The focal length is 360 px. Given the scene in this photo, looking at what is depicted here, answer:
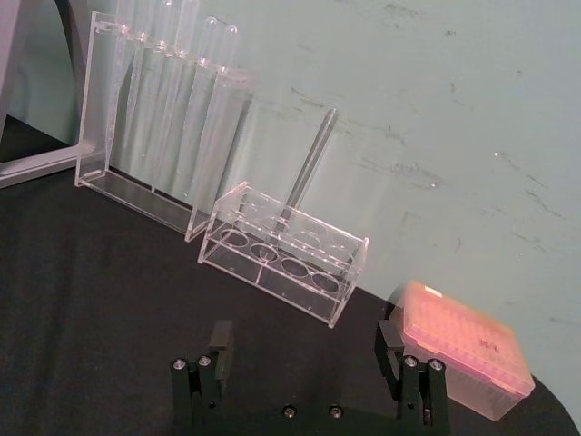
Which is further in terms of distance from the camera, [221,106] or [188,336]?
[221,106]

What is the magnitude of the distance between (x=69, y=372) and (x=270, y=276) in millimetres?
203

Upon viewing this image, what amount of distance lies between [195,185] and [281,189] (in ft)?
0.374

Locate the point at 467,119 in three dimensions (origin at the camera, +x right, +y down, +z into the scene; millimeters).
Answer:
(171, -94, 338)

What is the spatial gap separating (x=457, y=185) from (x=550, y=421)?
0.836 ft

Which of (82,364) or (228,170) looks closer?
(82,364)

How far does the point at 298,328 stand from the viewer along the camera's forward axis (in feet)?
1.123

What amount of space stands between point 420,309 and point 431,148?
16.0 centimetres

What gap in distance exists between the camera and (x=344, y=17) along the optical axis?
0.338 m

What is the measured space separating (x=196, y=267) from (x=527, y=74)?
35.5cm

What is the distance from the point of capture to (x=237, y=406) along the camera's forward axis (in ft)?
0.838

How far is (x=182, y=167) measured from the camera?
17.59 inches

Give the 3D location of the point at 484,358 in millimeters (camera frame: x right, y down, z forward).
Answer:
(174, 125, 315)

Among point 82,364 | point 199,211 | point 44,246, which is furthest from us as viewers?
point 199,211

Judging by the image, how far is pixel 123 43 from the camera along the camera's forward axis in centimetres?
35.5

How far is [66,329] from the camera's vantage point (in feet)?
0.831

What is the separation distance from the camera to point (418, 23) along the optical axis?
0.322m

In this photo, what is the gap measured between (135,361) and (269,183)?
23.8 cm

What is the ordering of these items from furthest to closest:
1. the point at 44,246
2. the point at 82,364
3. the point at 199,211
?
the point at 199,211
the point at 44,246
the point at 82,364

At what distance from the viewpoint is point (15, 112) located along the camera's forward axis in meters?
0.499

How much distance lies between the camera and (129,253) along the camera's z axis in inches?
13.50

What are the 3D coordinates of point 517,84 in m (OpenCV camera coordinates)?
(0.205, -0.120, 0.316)

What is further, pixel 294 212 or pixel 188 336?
pixel 294 212
